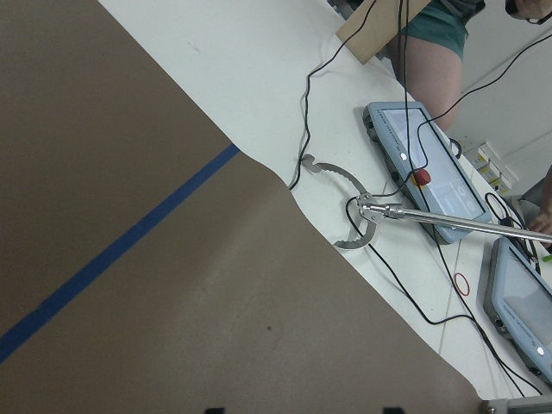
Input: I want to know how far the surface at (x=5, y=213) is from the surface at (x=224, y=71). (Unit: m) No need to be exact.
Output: Roughly 0.42 meters.
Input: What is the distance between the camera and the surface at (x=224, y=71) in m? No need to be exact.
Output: Roughly 0.59 meters.
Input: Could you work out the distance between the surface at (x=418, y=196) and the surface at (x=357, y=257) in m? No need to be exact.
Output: Roughly 0.20 meters.
